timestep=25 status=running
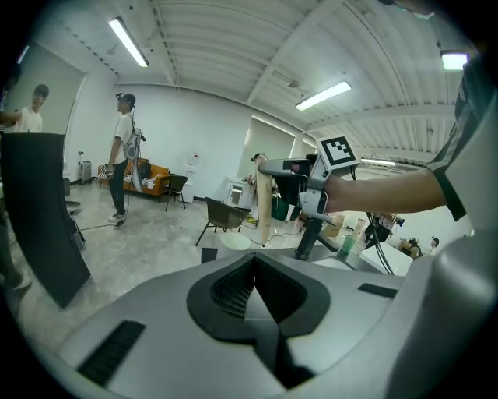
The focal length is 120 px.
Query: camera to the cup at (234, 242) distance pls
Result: 0.28 m
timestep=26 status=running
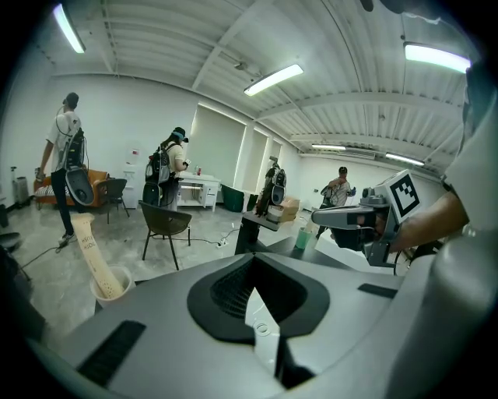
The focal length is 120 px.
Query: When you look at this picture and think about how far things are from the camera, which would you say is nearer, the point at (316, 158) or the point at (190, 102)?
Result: the point at (190, 102)
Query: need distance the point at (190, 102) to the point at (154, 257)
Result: 3.11 m
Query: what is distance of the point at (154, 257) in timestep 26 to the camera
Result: 1.02 m
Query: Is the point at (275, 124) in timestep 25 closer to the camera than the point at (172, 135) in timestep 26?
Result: no
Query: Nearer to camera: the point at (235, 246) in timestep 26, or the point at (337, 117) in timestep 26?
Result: the point at (235, 246) in timestep 26
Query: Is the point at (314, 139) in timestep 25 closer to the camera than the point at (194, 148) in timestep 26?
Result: no
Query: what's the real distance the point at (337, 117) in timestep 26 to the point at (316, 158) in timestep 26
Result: 2.56 m
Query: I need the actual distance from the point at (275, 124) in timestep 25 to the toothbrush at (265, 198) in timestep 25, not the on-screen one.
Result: 3.56 m
